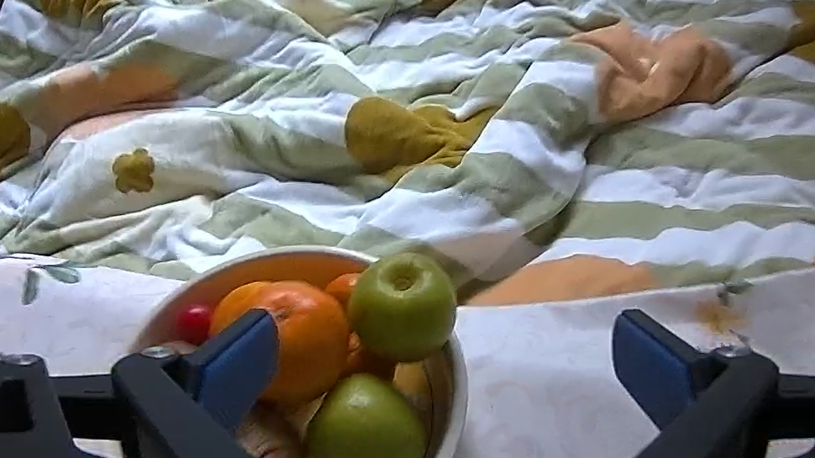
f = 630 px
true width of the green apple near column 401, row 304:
49 mm
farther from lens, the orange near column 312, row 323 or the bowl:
the bowl
